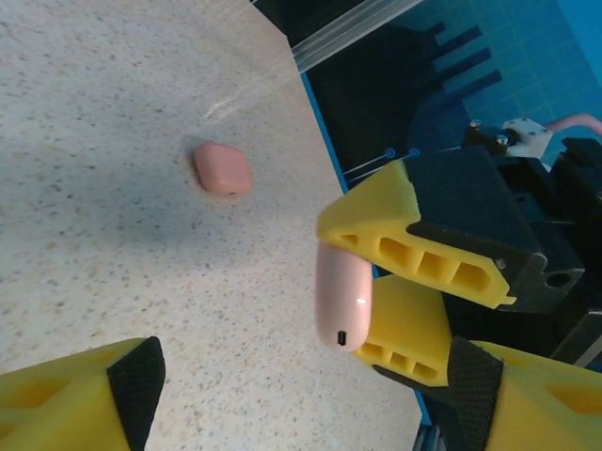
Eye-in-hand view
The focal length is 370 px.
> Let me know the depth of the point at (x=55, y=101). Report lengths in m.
Approx. 0.209 m.
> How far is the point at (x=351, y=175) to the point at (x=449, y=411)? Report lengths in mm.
Approx. 448 mm.
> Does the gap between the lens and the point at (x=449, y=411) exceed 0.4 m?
Yes.
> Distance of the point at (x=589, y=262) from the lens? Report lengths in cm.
Approx. 11.8 cm.
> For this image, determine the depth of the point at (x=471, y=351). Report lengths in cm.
Approx. 8.2 cm.
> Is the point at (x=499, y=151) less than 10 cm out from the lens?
No.
